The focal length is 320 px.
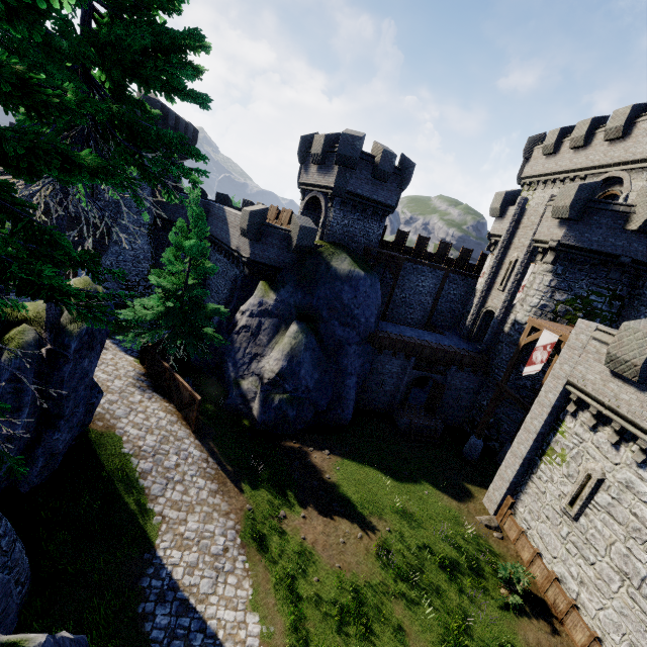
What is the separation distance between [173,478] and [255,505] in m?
3.61

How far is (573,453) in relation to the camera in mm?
13852

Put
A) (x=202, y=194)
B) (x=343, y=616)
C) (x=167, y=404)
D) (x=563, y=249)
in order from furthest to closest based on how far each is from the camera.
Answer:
(x=202, y=194)
(x=563, y=249)
(x=167, y=404)
(x=343, y=616)

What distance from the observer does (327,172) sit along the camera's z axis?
22.1 meters

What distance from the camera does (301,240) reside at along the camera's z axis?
20.7 m

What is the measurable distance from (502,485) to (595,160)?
22.9 metres

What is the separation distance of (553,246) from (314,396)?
1681 centimetres

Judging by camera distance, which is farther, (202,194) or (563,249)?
(202,194)

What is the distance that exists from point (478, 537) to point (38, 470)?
57.6 feet

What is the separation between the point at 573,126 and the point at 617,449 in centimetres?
2634

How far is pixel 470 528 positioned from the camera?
51.6ft

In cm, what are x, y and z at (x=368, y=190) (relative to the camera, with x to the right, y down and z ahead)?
(310, -916, 2230)

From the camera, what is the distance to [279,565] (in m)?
12.0

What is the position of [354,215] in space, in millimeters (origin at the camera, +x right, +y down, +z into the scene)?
(2200, -7681, 23078)

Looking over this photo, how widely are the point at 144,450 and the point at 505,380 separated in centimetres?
1955

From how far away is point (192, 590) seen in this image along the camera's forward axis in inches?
415

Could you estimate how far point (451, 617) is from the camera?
11.7m

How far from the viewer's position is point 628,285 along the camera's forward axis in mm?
18500

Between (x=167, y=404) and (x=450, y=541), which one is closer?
(x=450, y=541)

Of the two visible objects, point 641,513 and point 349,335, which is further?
point 349,335

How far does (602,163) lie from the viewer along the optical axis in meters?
22.1

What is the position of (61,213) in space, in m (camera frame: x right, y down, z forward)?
(-5.71, -2.39, 7.04)

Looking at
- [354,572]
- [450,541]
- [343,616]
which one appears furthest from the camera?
[450,541]
